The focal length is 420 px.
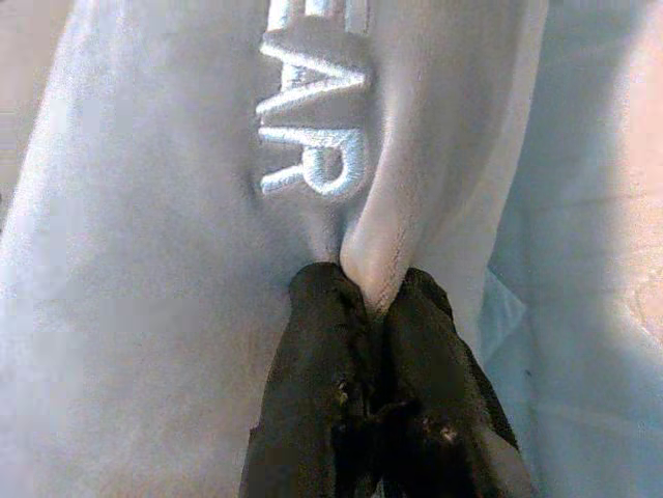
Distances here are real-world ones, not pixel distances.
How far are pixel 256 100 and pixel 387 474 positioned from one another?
7.6cm

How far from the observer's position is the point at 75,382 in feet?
0.324

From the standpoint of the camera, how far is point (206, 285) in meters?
0.096

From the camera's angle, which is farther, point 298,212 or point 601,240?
point 601,240

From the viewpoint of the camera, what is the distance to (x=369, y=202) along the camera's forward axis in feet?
0.275

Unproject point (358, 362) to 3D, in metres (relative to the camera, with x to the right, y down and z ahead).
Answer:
(0.005, 0.018, 0.065)

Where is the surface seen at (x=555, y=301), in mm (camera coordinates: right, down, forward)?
(83, 20, 152)

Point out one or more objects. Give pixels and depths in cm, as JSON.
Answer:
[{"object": "embroidered lettering", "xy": [312, 136], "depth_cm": 8.8}]

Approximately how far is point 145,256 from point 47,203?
0.028m

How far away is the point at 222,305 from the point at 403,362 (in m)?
0.047

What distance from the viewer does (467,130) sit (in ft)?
0.307

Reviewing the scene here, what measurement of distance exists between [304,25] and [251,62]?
1.4 cm

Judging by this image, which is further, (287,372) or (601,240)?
(601,240)

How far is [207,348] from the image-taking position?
3.75 inches

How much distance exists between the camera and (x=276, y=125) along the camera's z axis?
0.091 meters

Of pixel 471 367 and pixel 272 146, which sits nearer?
pixel 471 367

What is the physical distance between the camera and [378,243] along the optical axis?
0.082 metres

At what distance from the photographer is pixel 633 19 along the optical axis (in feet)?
0.490
